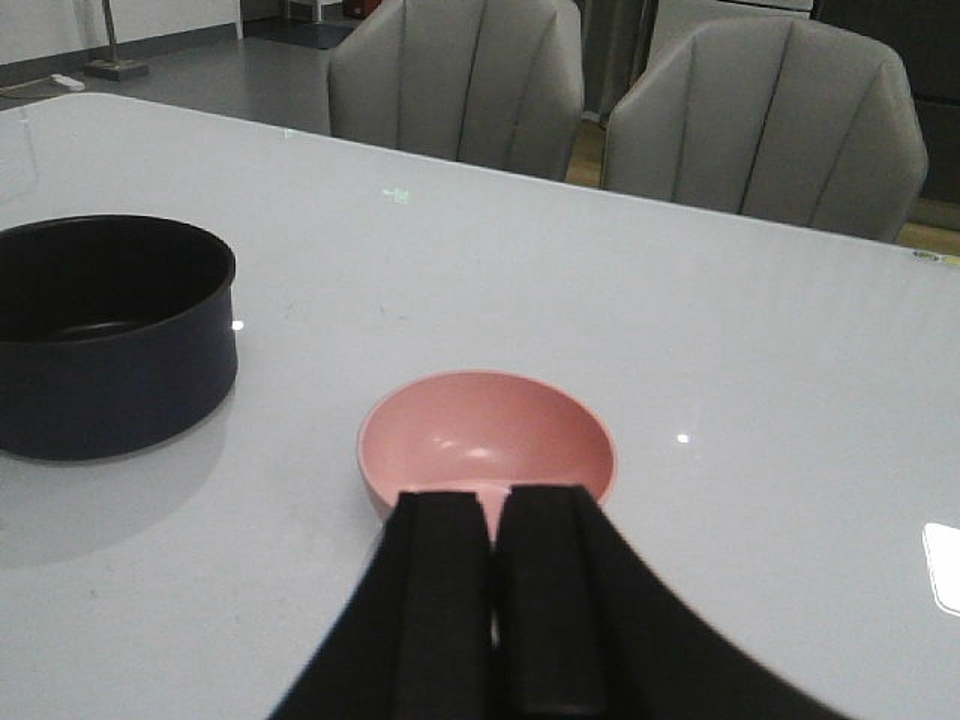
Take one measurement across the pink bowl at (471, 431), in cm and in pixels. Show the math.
Actual span: about 13.7 cm
Edge pixels: (361, 430), (614, 475)
Span in the image = sqrt((614 - 361)^2 + (475 - 430)^2) = 257 px
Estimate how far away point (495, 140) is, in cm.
136.8
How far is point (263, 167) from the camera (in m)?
0.875
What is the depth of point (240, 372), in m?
0.520
